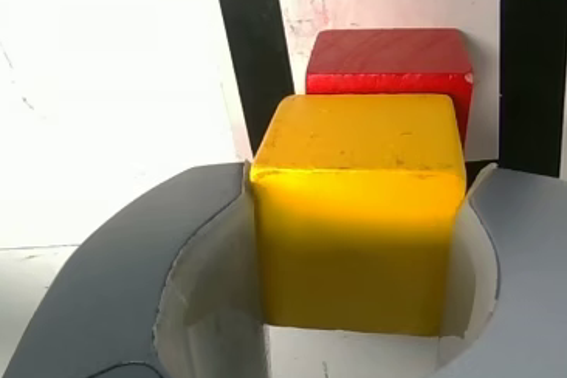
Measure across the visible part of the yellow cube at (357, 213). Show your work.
Physical size ≈ 5.3 cm
Endpoints: (357, 95), (357, 330)
Apparent size = 330 − 95 = 235 px
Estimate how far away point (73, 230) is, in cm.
24.0
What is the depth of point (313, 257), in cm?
12.0
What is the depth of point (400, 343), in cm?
24.0
